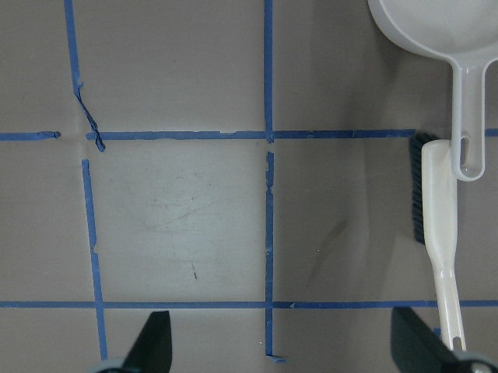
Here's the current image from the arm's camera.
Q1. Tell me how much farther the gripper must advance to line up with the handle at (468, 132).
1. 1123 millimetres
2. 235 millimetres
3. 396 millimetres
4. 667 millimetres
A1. 2

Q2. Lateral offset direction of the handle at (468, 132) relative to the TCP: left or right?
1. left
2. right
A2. 2

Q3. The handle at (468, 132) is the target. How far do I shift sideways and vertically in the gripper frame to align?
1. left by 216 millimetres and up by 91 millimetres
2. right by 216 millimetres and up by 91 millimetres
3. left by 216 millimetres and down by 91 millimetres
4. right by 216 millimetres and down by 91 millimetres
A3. 2

